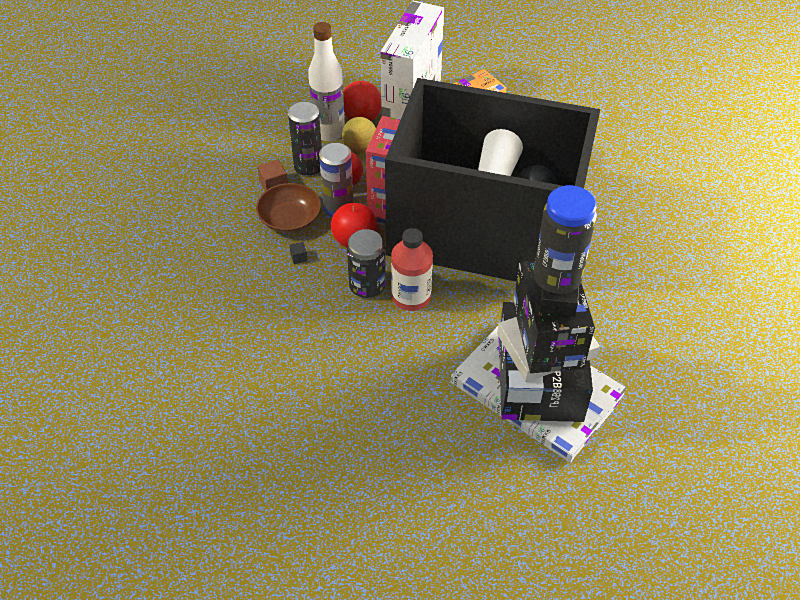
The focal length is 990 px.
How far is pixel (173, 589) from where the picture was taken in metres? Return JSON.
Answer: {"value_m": 1.31}
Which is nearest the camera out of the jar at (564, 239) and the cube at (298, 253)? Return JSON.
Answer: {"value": "jar"}
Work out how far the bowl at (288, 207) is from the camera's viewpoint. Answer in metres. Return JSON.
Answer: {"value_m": 1.74}
